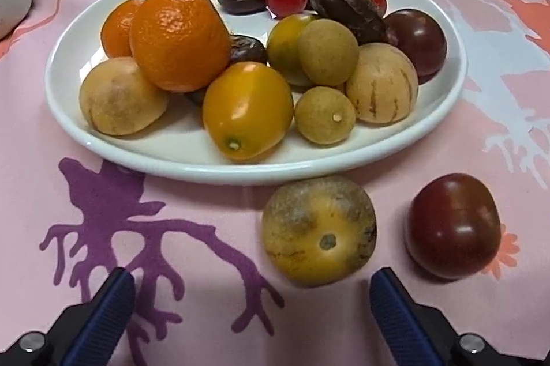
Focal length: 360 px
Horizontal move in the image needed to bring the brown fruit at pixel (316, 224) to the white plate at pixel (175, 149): left.
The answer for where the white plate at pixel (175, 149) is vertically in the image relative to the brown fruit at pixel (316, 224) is up.
